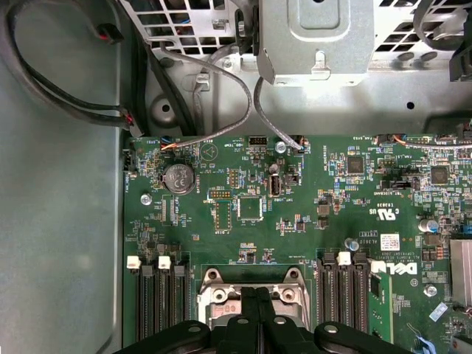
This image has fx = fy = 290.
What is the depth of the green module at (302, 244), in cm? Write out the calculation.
Real size ≈ 22.5 cm
Edge pixels: (124, 244), (448, 244)
Size in the image = 448 − 124 = 324 px
Depth = focal length × real size ÷ size in the image = 290 × 22.5 ÷ 324 = 20.1 cm
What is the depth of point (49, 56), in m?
0.13
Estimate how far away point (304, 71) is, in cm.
12.4
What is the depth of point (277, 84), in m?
0.13
